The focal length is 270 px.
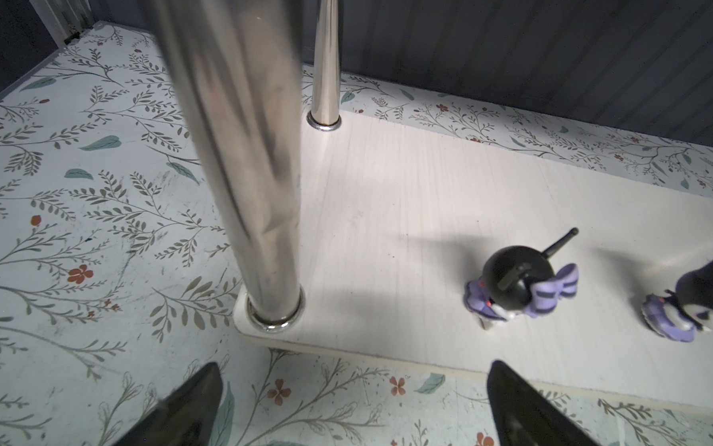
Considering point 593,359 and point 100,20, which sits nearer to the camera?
point 593,359

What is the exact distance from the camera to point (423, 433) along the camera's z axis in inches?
7.18

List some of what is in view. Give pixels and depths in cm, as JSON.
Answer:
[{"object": "eared figures", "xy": [513, 288], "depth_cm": 13.2}]

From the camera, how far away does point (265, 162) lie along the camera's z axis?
0.198ft

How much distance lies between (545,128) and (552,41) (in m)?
0.120

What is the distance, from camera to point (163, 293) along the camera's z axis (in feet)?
0.649

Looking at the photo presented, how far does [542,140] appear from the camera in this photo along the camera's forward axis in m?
0.420

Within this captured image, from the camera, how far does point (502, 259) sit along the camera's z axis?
0.464 feet

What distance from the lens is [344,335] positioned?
144 mm

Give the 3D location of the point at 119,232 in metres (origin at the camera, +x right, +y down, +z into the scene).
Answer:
(-0.193, 0.007, 0.216)

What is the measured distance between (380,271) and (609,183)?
26.7cm

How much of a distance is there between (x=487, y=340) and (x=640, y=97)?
1.976 ft

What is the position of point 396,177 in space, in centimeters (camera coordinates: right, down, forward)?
(3.3, -3.4, 21.8)

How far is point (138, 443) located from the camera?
0.061 meters

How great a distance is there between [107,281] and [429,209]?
24.4 centimetres

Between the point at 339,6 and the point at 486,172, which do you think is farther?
the point at 486,172

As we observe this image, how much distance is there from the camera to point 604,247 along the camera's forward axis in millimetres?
220

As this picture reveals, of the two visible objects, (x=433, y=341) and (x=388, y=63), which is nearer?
(x=433, y=341)
